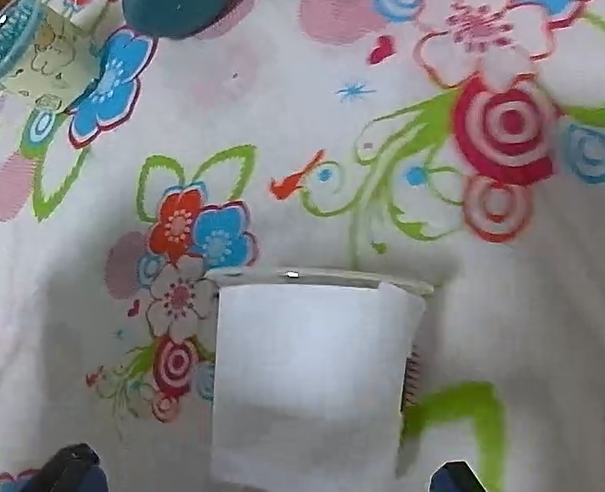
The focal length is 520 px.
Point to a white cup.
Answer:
(310, 388)

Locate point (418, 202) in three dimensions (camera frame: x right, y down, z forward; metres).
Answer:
(0.047, -0.018, 0.208)

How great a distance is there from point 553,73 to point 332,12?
0.118 metres

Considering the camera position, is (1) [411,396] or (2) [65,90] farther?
(2) [65,90]

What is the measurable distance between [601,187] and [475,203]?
0.052 meters

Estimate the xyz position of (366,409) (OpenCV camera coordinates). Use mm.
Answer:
(21, 52, 161)

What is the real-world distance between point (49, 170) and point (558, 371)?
32.3cm

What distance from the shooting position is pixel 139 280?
0.854 ft

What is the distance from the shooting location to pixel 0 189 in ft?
1.155

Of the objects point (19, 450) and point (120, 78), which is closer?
point (19, 450)

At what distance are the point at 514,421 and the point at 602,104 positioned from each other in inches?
5.21

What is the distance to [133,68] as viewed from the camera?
1.037ft

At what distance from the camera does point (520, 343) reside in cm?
17.6

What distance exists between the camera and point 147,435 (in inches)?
9.14

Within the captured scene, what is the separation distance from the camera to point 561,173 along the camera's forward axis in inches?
7.34

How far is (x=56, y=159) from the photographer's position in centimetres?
32.7

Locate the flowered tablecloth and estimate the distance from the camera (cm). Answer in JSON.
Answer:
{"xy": [526, 163], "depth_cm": 19.4}

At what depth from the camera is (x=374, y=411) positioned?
0.526 feet

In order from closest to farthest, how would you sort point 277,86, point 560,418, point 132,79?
point 560,418
point 277,86
point 132,79
